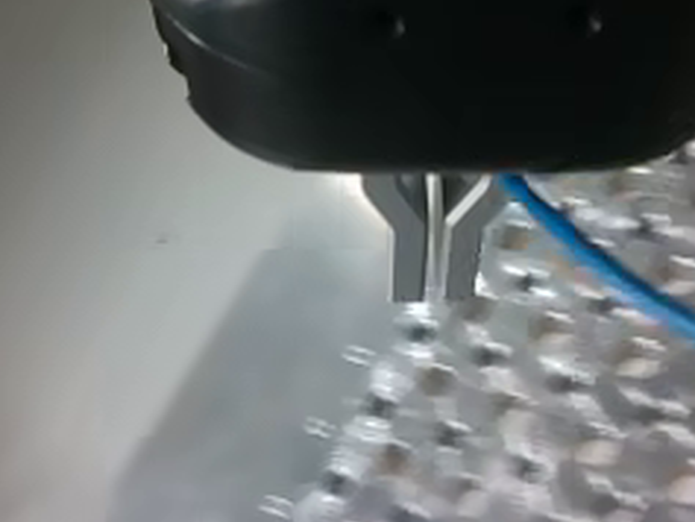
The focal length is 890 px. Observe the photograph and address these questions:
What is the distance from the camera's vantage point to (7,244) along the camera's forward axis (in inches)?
61.78

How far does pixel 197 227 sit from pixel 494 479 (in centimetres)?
118.5

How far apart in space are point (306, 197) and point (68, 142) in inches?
58.49

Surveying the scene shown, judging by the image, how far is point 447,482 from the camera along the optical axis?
0.628 feet

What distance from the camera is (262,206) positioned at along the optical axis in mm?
1288

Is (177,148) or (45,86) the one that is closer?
(177,148)

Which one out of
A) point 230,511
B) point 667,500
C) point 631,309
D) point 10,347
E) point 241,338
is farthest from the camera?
point 10,347

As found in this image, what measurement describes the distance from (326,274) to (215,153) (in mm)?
1199

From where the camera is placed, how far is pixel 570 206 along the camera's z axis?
0.212 m

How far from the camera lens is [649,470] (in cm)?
17.3

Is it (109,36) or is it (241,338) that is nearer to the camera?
(241,338)

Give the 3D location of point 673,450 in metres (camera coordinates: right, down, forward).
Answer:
(0.063, 0.037, 0.173)

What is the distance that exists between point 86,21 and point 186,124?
513mm

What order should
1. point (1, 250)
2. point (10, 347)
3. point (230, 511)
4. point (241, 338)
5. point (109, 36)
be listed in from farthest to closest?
1. point (109, 36)
2. point (1, 250)
3. point (10, 347)
4. point (241, 338)
5. point (230, 511)

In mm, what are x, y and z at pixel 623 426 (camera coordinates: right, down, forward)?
(56, 33, 180)

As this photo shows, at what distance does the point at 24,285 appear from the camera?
4.866 ft

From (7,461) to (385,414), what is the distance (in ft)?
3.996

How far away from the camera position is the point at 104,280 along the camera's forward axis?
1390mm

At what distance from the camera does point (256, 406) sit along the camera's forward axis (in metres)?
0.226

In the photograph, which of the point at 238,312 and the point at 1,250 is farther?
the point at 1,250

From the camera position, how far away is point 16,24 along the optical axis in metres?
1.992

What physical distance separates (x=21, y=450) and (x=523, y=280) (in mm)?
1221

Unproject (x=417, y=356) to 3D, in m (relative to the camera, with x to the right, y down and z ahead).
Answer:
(0.017, 0.023, 0.211)
